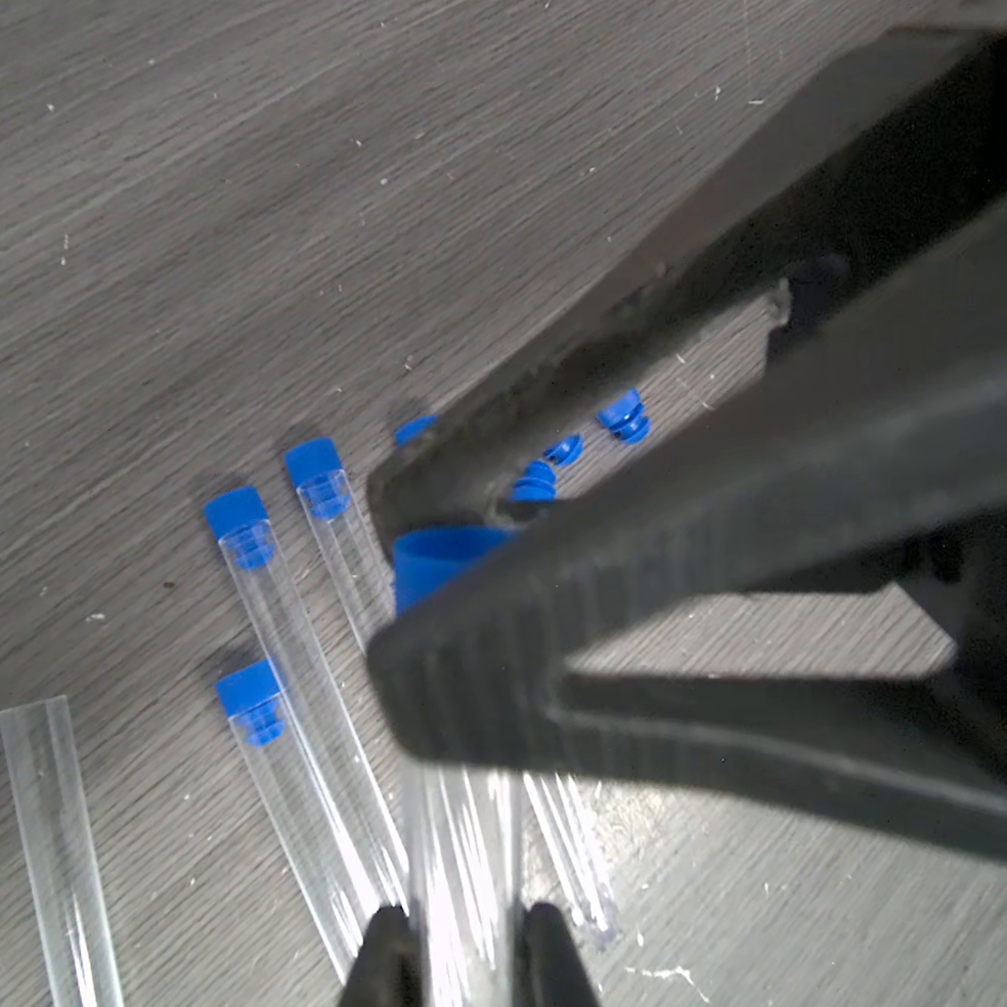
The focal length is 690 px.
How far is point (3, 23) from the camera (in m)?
0.20
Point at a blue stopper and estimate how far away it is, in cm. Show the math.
Pixel: (247, 693)
Edges: (239, 671), (270, 741)
Size in the image = sqrt((270 - 239)^2 + (741 - 671)^2) = 77 px
True size ≈ 2.0 cm
Distance from the camera = focal length * true size / size in the image = 690 * 2.0 / 77 = 17.9 cm
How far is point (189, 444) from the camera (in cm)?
20.3
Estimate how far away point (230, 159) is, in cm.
21.8
